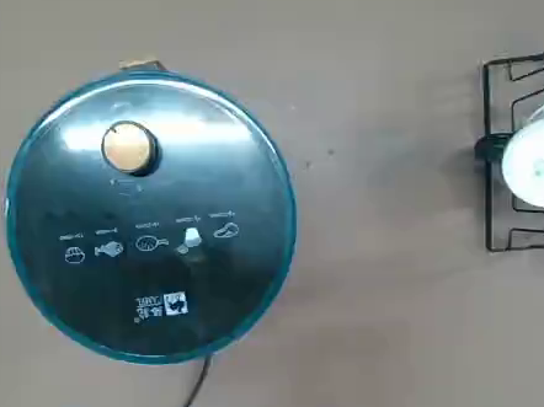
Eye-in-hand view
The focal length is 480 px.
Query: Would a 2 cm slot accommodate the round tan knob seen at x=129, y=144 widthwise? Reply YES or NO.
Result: NO
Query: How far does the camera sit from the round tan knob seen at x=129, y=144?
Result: 31.0 cm
